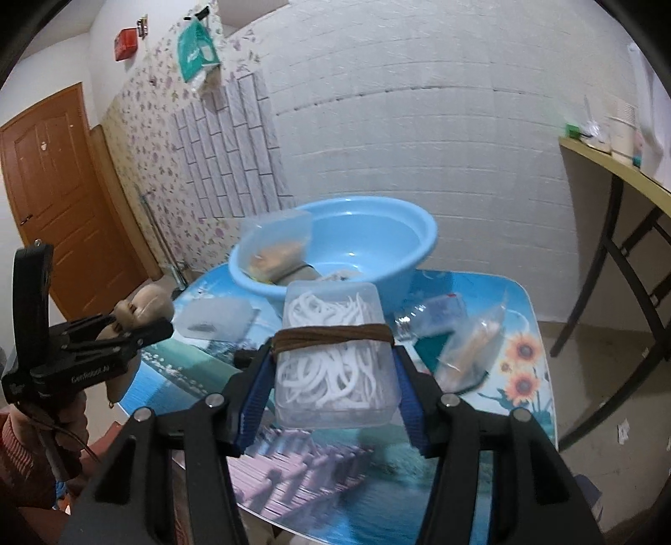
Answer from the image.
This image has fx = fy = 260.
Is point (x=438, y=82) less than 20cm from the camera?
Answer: no
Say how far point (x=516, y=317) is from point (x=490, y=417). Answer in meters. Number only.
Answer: 0.252
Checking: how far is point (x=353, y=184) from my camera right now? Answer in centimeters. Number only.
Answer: 78.2
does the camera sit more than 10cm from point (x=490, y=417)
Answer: no
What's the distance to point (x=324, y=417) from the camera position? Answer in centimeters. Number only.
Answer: 9.9
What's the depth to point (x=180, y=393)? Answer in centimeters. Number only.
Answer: 25.0
